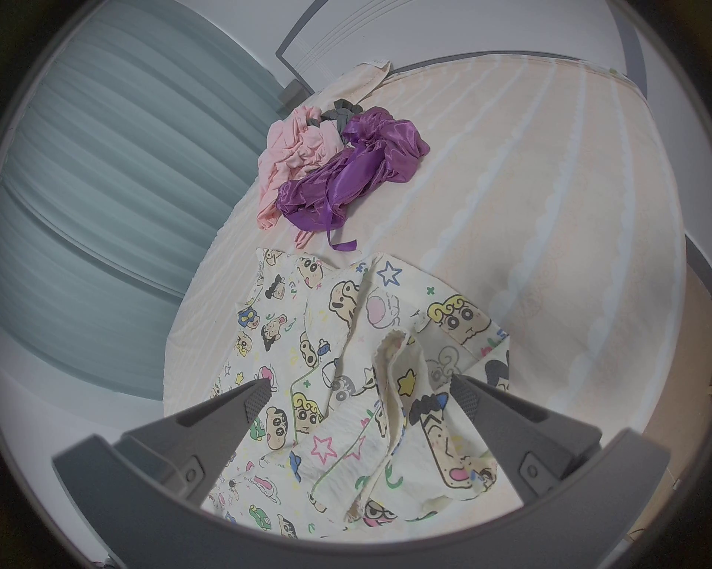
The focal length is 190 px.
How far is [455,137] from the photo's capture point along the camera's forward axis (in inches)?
8.55

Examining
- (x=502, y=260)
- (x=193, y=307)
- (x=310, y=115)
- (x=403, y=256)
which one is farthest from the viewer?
(x=193, y=307)

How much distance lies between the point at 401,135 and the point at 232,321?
0.456m

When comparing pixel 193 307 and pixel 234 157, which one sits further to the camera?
pixel 234 157

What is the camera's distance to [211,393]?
299mm

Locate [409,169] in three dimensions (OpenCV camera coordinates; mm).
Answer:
(70, -148, 221)

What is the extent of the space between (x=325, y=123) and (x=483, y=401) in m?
0.543

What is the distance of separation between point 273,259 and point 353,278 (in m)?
0.202

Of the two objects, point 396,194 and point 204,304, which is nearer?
point 396,194

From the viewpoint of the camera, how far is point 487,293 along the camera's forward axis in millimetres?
135

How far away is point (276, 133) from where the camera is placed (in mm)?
414

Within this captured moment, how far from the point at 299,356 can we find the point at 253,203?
2.269 feet

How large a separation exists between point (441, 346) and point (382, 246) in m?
0.126

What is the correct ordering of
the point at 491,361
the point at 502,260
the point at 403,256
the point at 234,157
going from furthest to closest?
the point at 234,157, the point at 403,256, the point at 502,260, the point at 491,361

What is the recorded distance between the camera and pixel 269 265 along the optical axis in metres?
0.326

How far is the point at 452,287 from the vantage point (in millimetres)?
155

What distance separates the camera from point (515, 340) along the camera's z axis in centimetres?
11.1

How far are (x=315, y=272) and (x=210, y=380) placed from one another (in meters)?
0.396

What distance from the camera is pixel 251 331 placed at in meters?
0.289

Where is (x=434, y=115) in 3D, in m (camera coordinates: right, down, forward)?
(0.146, -0.315, 0.270)

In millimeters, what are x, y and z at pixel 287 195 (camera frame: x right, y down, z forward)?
(-132, -170, 336)

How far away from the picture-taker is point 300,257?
0.245m

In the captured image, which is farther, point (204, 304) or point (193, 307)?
point (193, 307)
